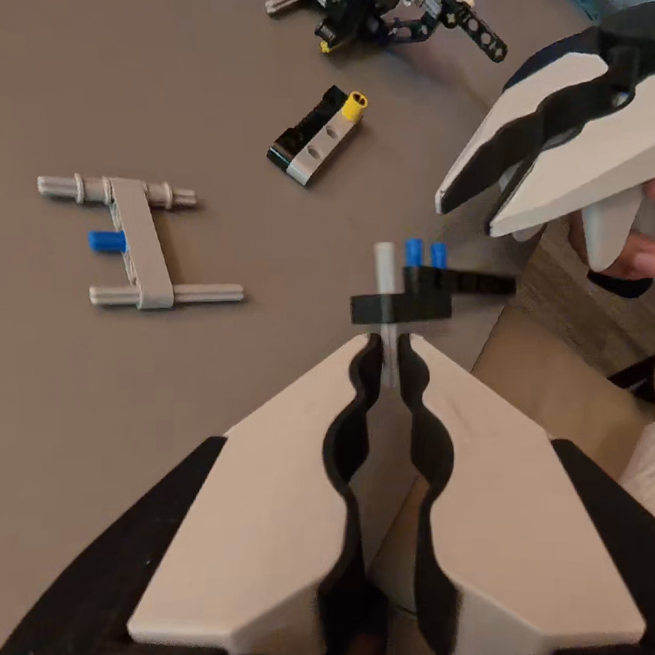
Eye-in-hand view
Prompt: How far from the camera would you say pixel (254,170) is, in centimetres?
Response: 19.4 centimetres

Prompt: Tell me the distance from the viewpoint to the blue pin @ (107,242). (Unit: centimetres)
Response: 15.0 centimetres

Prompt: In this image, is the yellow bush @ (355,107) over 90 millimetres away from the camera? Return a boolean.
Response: true

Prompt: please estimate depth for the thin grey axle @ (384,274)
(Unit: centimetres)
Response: 14.8 centimetres

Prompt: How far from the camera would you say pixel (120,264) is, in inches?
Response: 6.1 inches

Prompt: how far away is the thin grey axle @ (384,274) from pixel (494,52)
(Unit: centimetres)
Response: 16.3 centimetres

